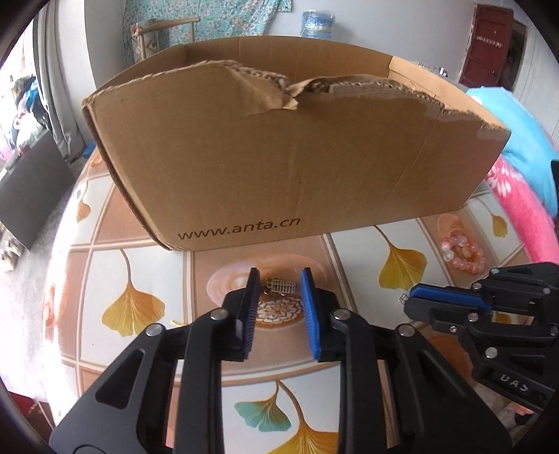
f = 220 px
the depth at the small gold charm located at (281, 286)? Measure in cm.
It's about 12.9cm away.

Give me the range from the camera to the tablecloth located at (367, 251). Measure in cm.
Roughly 14.7cm.

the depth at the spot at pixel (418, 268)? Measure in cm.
Estimated at 13.9cm.

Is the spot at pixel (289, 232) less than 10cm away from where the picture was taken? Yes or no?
No.

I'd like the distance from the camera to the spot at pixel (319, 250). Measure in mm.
It's 145mm away.

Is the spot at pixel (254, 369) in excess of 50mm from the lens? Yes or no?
Yes.

